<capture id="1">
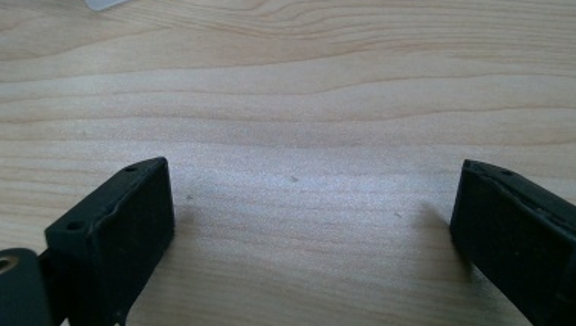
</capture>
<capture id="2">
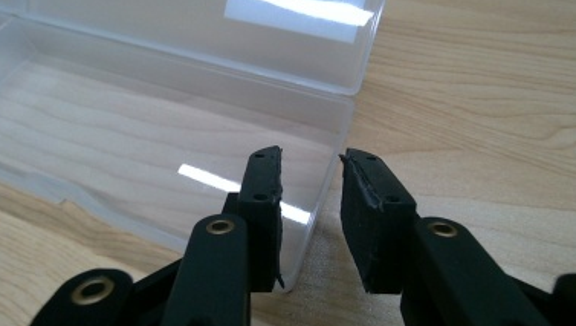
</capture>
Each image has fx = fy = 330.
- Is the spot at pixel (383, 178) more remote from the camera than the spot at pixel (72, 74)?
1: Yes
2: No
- 2: No
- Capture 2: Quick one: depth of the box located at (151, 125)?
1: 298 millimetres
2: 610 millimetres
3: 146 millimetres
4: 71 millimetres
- 3: 146 millimetres
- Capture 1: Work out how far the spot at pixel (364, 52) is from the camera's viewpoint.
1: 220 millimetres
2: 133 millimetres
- 2: 133 millimetres
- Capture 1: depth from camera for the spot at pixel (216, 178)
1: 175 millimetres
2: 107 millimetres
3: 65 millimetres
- 2: 107 millimetres
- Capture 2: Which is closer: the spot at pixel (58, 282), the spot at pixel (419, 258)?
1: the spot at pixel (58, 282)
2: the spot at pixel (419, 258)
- 2: the spot at pixel (419, 258)
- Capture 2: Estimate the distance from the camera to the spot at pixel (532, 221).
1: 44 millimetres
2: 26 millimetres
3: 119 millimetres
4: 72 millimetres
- 3: 119 millimetres
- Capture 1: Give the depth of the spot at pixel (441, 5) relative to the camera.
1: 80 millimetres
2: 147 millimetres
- 2: 147 millimetres
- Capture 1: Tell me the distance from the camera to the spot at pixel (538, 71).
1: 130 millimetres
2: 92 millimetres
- 1: 130 millimetres
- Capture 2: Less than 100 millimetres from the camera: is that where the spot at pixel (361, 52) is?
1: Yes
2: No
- 2: No
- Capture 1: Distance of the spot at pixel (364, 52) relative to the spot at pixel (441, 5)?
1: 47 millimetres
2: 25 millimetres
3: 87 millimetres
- 1: 47 millimetres
